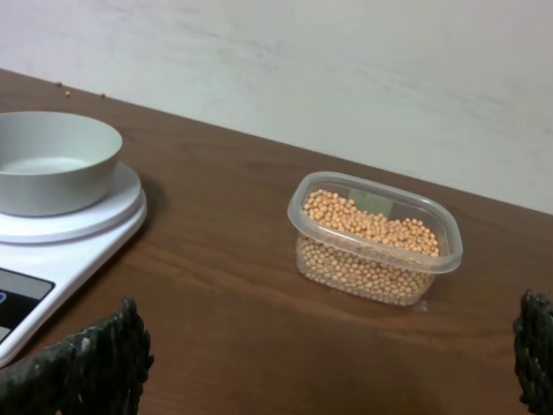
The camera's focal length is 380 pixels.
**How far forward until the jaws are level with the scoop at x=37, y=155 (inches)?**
10.1 inches

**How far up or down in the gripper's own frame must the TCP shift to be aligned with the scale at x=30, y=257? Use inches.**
3.1 inches down

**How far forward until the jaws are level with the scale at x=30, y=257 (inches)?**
6.3 inches

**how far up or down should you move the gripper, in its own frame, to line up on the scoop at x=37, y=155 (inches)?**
1.1 inches down

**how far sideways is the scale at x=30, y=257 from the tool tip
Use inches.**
8.6 inches left

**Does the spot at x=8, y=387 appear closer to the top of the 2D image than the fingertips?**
no

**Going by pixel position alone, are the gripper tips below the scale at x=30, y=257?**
yes

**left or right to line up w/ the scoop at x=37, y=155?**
left

